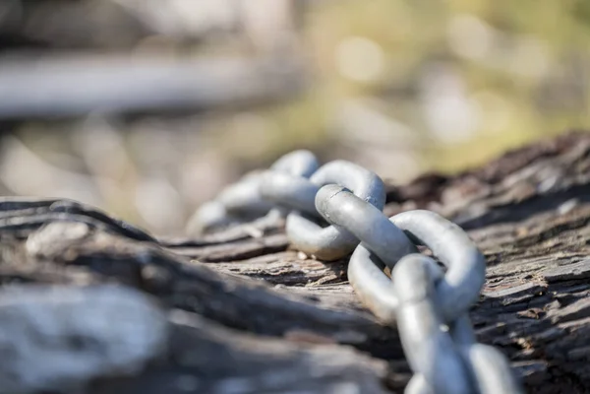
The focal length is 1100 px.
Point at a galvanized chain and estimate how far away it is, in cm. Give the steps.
Location: (392, 248)
Endpoints: (280, 160), (519, 390)
Apparent span = √((519 - 280)² + (390 - 160)²) = 332 px
Real span ≈ 13.0 cm
Distance = focal length × real span / apparent span = 1100 × 13.0 / 332 = 43.1 cm
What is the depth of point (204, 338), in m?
0.38
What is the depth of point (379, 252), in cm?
43.8
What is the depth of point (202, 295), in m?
0.41
